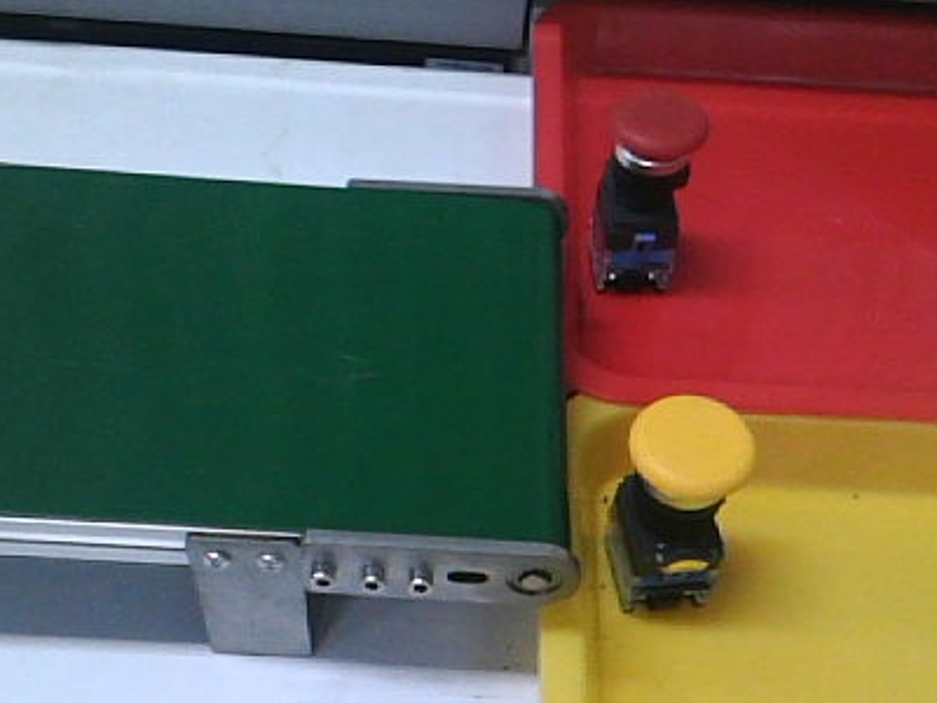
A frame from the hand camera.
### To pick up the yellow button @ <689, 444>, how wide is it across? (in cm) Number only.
3.6

